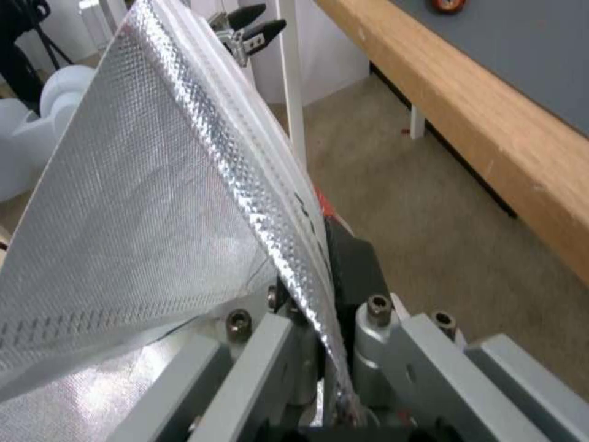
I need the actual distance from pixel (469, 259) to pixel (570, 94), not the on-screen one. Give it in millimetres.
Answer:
882 millimetres.
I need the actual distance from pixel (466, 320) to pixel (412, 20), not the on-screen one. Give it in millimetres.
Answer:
790 millimetres.
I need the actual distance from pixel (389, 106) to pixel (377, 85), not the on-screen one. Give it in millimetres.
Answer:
158 millimetres.
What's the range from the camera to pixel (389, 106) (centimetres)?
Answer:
142.3 centimetres.
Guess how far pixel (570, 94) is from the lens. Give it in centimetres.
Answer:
17.8 centimetres.
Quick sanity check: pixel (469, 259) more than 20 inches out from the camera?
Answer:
Yes.
